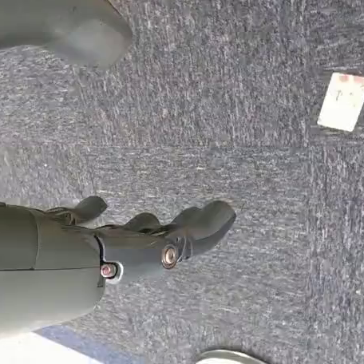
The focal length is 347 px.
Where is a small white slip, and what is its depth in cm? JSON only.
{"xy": [344, 102], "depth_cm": 56.6}
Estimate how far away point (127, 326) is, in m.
1.147
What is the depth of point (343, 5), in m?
0.518
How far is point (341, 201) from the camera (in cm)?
62.8
